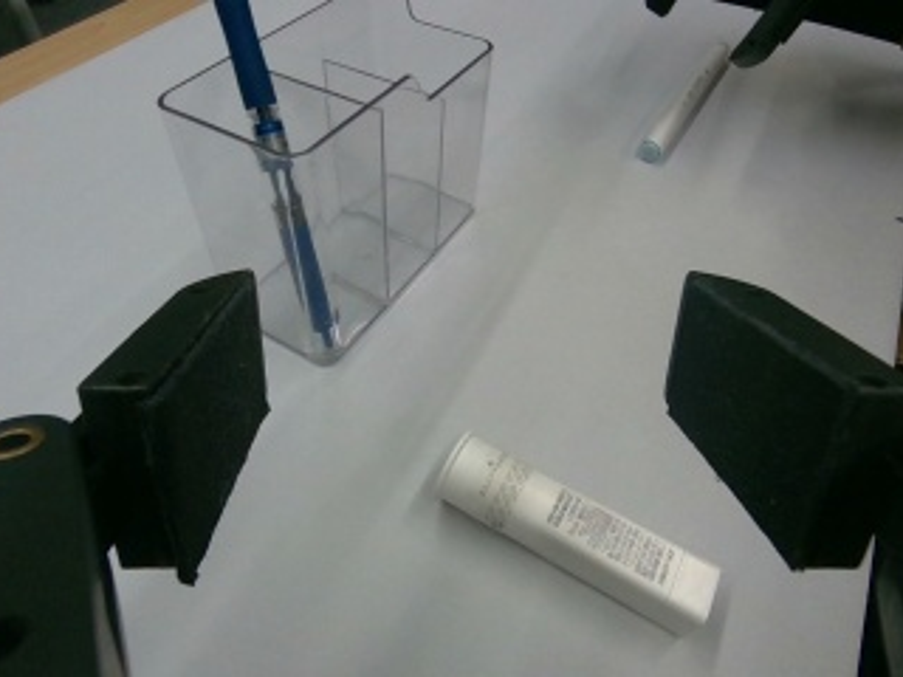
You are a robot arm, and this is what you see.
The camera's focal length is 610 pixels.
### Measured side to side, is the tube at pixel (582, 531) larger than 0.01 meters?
yes

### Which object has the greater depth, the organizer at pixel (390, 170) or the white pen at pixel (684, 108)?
the white pen

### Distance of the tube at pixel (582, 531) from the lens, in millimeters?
189 millimeters

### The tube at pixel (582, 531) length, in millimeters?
89 millimeters

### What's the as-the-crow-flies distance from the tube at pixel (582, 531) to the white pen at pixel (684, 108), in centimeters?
28.9 centimeters

